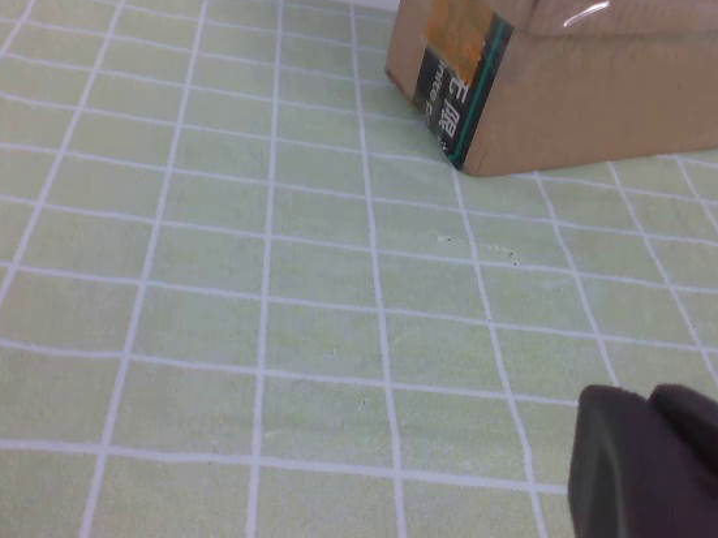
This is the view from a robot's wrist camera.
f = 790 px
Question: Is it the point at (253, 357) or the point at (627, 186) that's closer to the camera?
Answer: The point at (253, 357).

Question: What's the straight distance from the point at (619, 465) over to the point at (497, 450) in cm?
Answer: Roughly 24.0 centimeters in a straight line.

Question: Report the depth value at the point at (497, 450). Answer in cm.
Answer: Around 32.1 centimeters.

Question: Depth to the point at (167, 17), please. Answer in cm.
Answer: The point at (167, 17) sits about 56.7 centimeters away.

